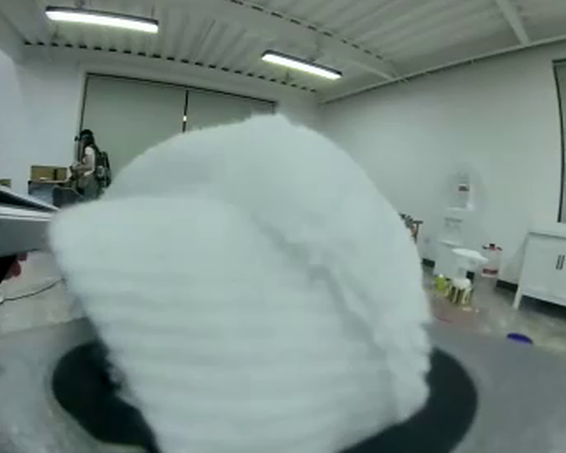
Which is the closer of the two, pixel (294, 110) or pixel (63, 22)?
=> Pixel (63, 22).
Could you work out the distance between pixel (457, 72) and pixel (362, 7)?
=> 5.3 ft.
Is distance camera to pixel (457, 72) smaller than 18 ft?
=> Yes.
How far is pixel (362, 7) from where the picture was taken?
=> 6.2 ft.
Say whether pixel (62, 115) is located less than 6 ft from the camera that shot this.
=> No.
